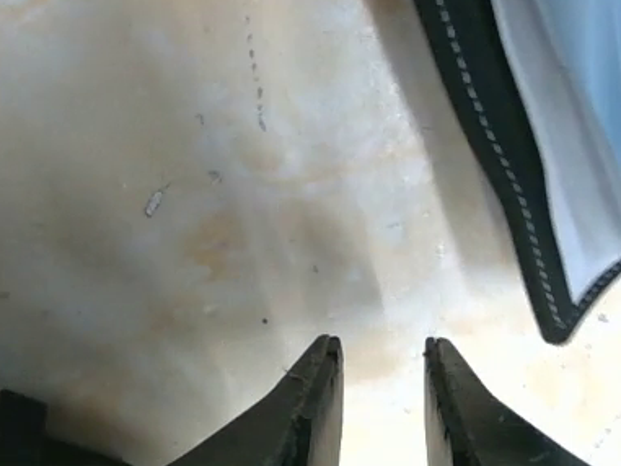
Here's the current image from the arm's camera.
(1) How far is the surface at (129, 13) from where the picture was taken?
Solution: 5.1 in.
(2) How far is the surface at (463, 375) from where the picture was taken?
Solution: 4.6 in.
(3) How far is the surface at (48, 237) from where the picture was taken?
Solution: 5.6 in.
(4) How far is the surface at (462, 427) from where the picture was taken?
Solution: 3.7 in.
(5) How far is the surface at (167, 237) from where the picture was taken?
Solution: 5.8 in.
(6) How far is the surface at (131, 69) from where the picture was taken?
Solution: 5.2 in.
